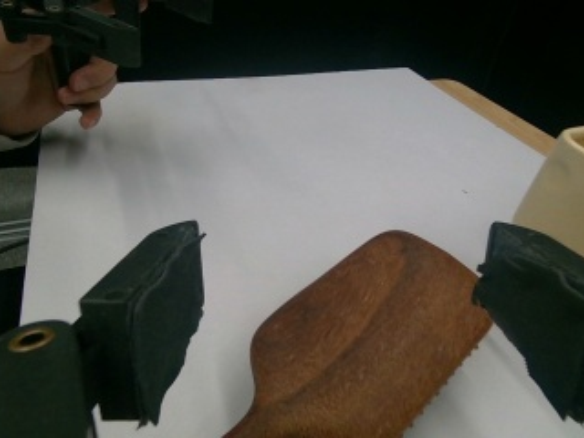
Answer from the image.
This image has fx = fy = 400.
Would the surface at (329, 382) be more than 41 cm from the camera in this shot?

No.

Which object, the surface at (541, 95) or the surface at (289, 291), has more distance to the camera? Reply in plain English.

The surface at (541, 95).

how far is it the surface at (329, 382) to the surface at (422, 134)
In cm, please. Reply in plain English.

That's roughly 35.0 cm.

